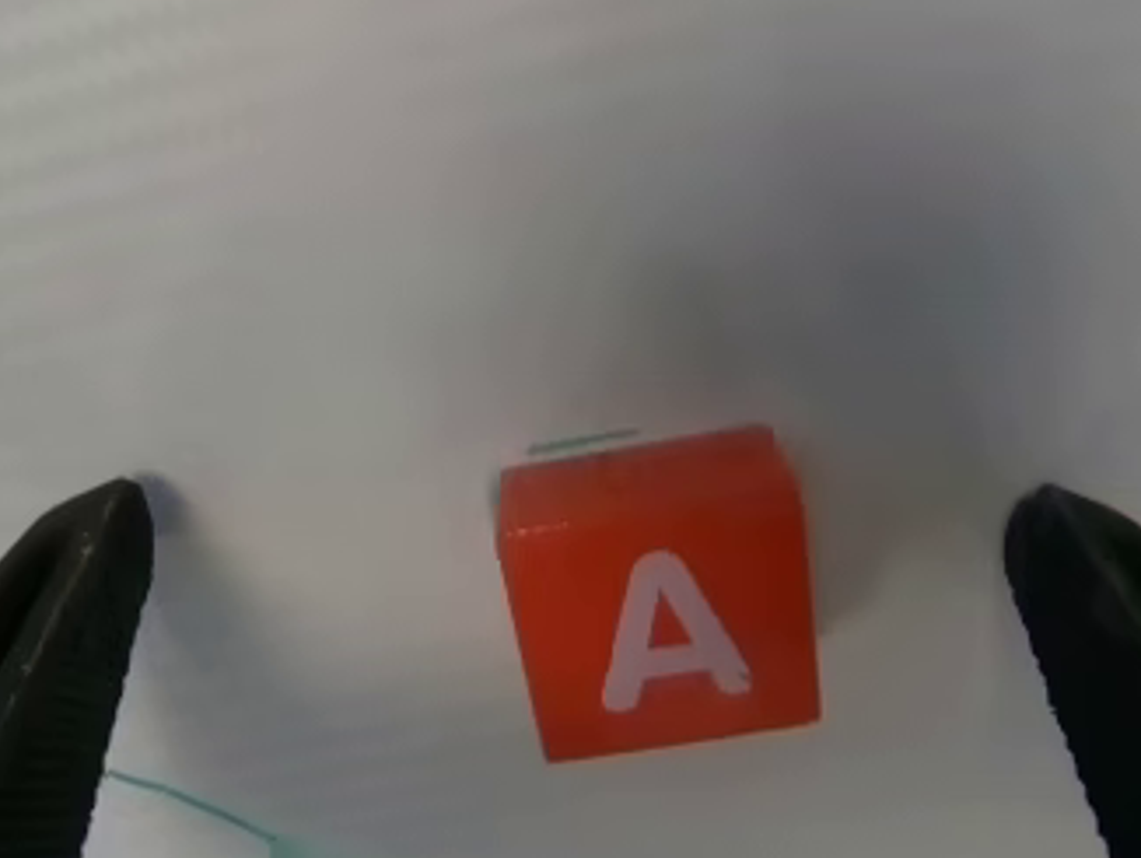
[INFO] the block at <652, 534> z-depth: 4.2 inches
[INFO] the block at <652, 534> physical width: 1.1 inches
